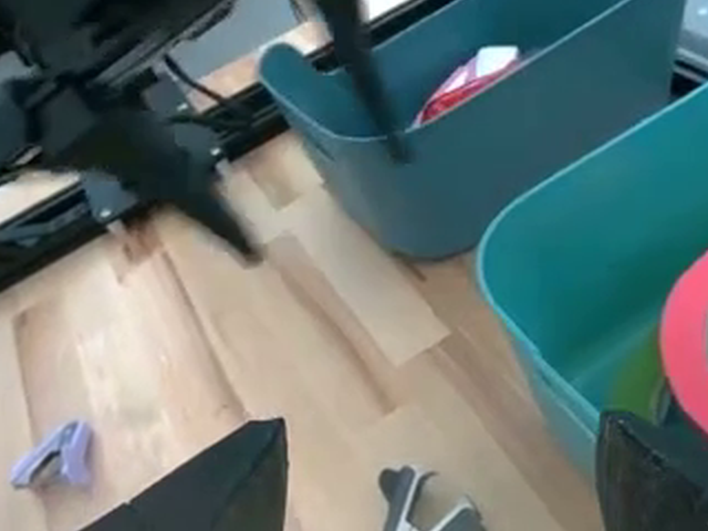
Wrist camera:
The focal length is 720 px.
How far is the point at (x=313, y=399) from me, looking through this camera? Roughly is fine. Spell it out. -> Forty-four centimetres.
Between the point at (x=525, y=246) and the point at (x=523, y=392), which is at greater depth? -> The point at (x=523, y=392).
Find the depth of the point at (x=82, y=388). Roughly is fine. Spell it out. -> Fifty-one centimetres.
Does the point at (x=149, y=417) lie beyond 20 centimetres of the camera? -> Yes.
